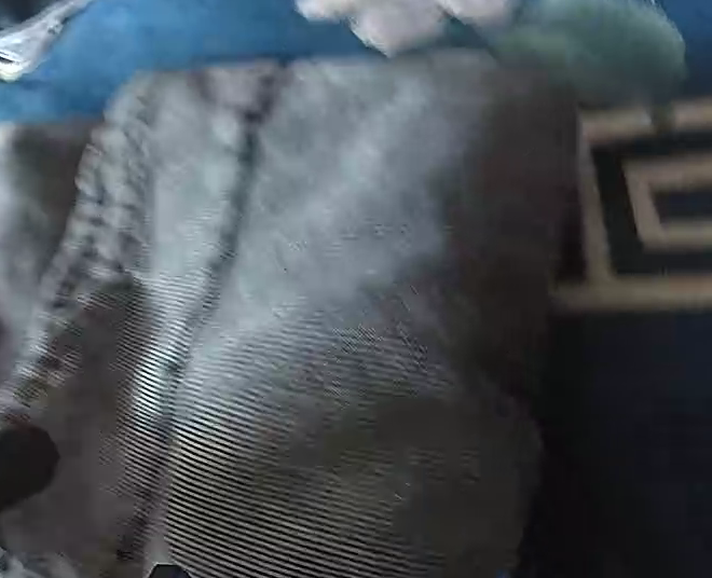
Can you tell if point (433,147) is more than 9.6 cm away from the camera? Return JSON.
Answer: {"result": true}
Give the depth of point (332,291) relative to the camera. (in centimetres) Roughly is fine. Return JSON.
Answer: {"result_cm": 14}
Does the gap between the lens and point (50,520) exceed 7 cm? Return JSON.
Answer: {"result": true}
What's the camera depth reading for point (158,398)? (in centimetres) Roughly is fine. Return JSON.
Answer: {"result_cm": 17}
